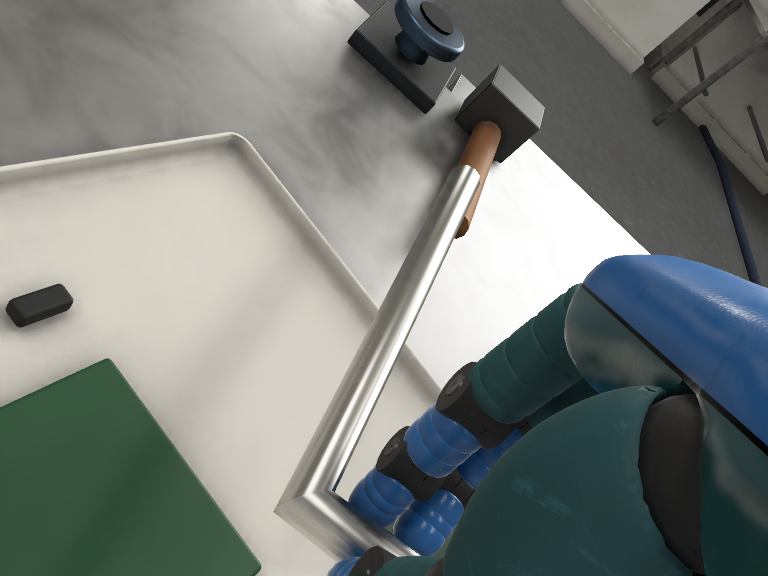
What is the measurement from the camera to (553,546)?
0.271 ft

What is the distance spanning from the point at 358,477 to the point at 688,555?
236 mm

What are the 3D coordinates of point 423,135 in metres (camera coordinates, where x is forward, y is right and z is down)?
(0.536, 0.033, -0.128)

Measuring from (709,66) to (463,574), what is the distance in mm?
5683

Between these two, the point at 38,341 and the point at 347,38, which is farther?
the point at 347,38

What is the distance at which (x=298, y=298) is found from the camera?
0.34m

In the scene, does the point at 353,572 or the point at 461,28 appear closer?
the point at 353,572

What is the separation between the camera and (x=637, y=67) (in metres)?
4.63

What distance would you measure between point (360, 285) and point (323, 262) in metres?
0.03

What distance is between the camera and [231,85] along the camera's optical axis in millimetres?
415

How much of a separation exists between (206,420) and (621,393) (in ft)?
0.70

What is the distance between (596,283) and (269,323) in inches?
8.67

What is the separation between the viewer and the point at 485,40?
3.22 m

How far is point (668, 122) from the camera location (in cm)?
464.5

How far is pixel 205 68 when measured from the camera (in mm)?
407

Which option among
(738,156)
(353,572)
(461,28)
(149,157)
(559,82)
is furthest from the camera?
(738,156)

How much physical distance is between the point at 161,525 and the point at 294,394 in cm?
9.4

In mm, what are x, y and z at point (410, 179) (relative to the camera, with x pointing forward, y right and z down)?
(488, 20, -83)

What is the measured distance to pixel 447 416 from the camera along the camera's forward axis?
156 millimetres

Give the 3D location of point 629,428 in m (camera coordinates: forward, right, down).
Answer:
(0.081, 0.031, 0.018)

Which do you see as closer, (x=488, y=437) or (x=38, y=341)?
(x=488, y=437)

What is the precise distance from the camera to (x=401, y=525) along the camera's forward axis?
6.80 inches

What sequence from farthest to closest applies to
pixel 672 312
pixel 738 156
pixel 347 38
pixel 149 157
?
pixel 738 156 → pixel 347 38 → pixel 149 157 → pixel 672 312
